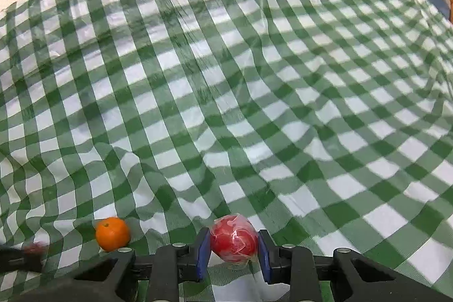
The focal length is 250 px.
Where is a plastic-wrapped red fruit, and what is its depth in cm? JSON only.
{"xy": [233, 238], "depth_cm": 12.7}
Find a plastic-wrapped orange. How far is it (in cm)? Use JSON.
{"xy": [112, 235], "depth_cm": 21.6}
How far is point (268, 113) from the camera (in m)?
0.353
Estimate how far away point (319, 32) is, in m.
0.420
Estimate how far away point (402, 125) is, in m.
0.287
